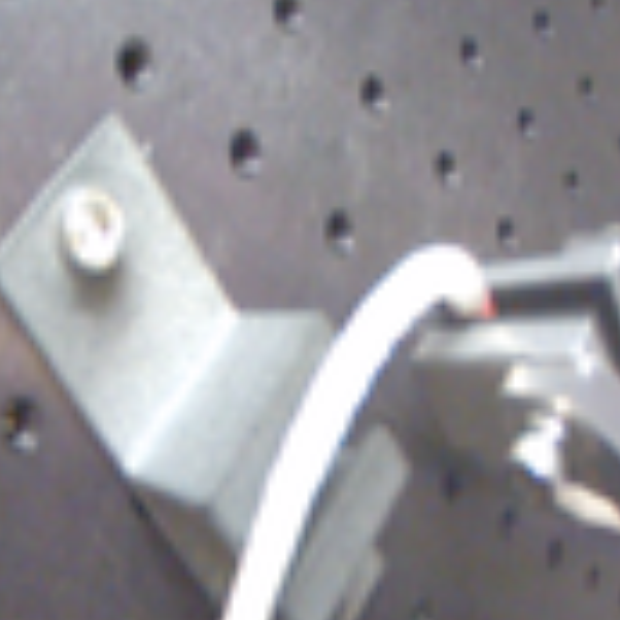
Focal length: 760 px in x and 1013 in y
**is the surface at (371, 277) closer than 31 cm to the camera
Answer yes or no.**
yes

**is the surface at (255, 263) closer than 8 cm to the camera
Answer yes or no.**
no

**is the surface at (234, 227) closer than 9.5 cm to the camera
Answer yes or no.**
no

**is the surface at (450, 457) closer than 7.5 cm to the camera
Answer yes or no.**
no

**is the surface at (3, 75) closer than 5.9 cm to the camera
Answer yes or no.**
no

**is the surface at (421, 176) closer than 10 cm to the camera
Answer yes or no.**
no

